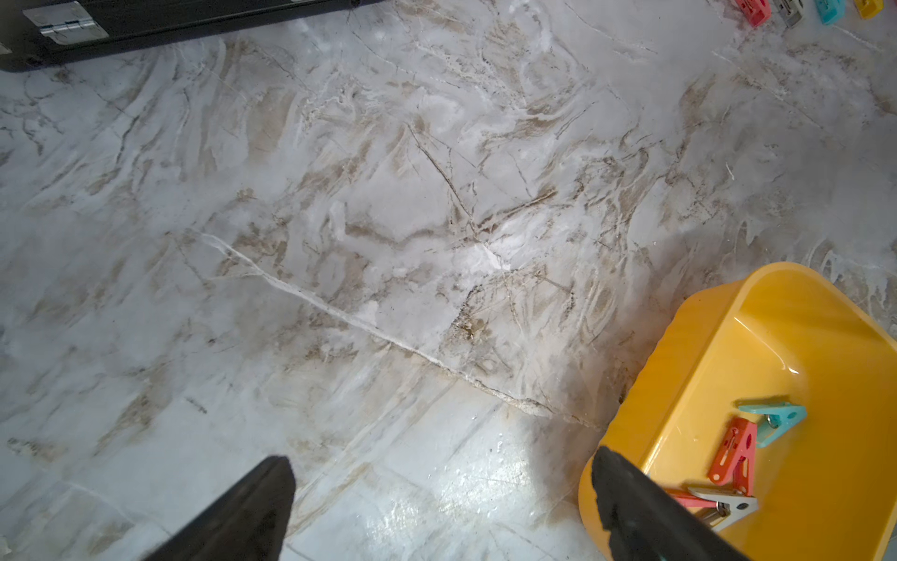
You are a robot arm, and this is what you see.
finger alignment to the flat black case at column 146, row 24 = left by 8.3 inches / up by 5.7 inches
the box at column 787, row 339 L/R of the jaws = right
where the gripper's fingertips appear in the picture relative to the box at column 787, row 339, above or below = below
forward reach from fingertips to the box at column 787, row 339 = 6.3 inches
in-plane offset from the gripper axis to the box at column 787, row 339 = right by 11.6 inches / down by 2.7 inches
